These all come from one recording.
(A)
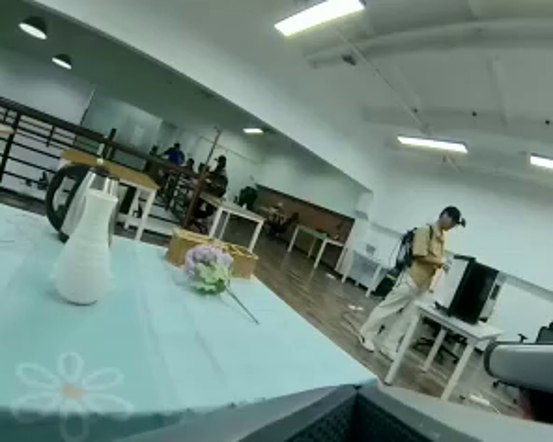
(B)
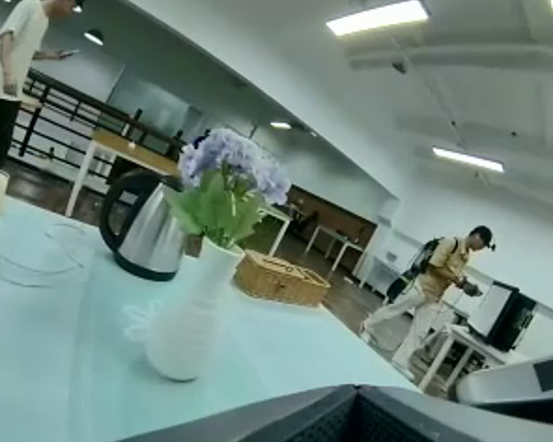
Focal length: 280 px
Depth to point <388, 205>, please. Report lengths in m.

Along the camera's viewing axis, point <388, 205> is 5.65 m out.

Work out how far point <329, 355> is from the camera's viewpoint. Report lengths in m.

In camera coordinates, point <329, 355> has a depth of 0.62 m.

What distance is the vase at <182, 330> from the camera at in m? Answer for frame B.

Relative to the camera, the vase at <182, 330> sits at a depth of 0.34 m.

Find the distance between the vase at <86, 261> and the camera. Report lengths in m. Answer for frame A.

From the lens, the vase at <86, 261> is about 0.48 m away.

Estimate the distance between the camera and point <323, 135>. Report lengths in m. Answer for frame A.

The camera sees point <323, 135> at a depth of 5.07 m.

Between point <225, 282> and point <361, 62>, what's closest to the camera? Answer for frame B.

Measured from the camera, the closer of point <225, 282> and point <361, 62> is point <225, 282>.

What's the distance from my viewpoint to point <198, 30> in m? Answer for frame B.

From where the picture was taken, point <198, 30> is about 3.31 m away.

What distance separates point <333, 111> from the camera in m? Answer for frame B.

The distance between the lens and point <333, 111> is 4.52 m.

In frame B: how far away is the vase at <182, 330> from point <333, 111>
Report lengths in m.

The distance of point <333, 111> from the vase at <182, 330> is about 4.73 m.

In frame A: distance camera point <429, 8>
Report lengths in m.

The distance between the lens and point <429, 8> is 2.35 m.

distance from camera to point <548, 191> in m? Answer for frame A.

Measured from the camera, point <548, 191> is 3.28 m away.

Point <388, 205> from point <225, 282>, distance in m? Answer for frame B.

Measured in 3D, the distance from point <388, 205> to point <225, 282> is 5.81 m.

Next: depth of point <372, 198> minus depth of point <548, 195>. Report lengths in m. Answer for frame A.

Relative to the camera, point <372, 198> is deeper than point <548, 195> by 2.54 m.

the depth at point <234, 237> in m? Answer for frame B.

The picture puts point <234, 237> at a depth of 0.37 m.

